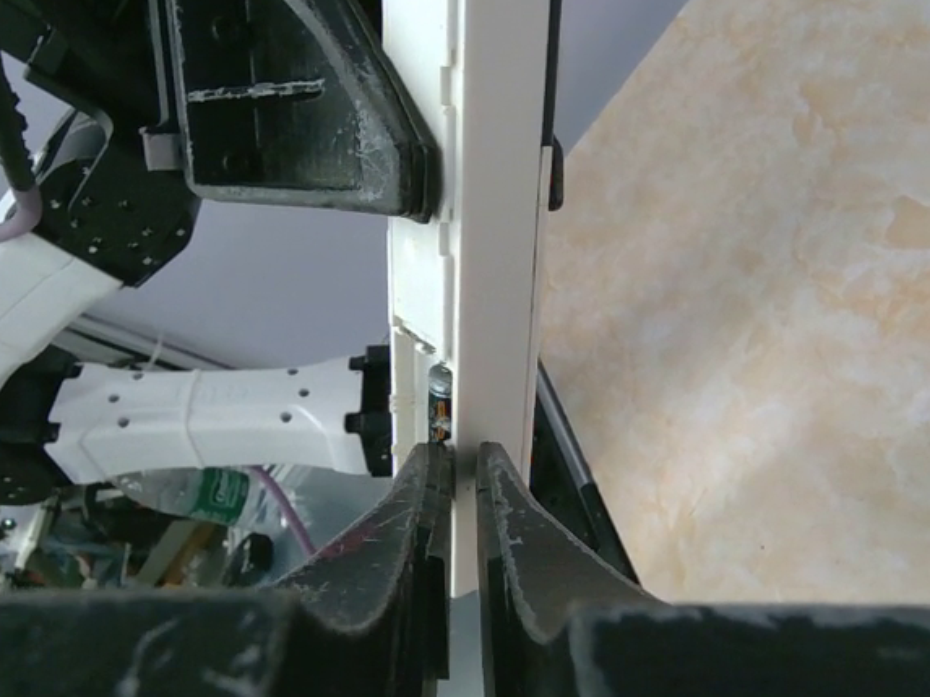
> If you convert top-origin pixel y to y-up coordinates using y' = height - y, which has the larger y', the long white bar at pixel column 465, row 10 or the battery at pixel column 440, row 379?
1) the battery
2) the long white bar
2) the long white bar
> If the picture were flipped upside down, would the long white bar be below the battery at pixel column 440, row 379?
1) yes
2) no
1) yes
